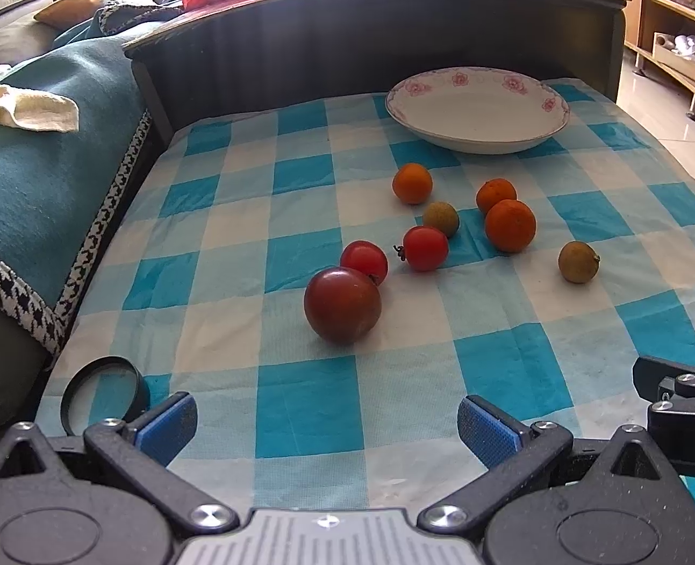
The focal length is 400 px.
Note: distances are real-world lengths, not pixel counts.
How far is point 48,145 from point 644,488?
0.396 meters

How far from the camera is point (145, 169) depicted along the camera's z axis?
417 mm

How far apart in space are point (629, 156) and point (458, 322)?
27.1cm

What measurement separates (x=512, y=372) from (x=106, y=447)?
189 millimetres

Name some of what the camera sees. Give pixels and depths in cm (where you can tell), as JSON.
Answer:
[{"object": "black ring-shaped lens", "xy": [105, 393]}, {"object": "large dark red tomato", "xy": [343, 305], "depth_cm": 20.5}, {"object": "blue checked tablecloth", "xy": [302, 415], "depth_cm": 19.8}, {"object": "white floral plate", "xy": [480, 111], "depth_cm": 37.4}, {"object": "teal-covered sofa", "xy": [17, 146], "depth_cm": 22.1}]

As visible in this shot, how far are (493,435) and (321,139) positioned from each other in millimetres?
348

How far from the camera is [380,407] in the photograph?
195 millimetres

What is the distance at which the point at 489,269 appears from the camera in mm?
248

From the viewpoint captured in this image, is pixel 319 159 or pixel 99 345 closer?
pixel 99 345

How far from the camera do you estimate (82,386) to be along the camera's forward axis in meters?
0.211

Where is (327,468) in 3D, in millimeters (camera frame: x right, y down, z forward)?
(-9, 88, 176)

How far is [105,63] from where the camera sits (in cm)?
36.1

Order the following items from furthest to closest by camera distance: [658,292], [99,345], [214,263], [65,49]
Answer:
[65,49] → [214,263] → [99,345] → [658,292]

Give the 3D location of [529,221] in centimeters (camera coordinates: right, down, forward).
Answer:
(11.7, -4.0, 23.8)

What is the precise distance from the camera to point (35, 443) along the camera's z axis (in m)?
0.066

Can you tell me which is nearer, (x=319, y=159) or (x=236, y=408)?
(x=236, y=408)

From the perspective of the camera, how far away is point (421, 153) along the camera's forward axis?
34.9 centimetres

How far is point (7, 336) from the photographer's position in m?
0.193
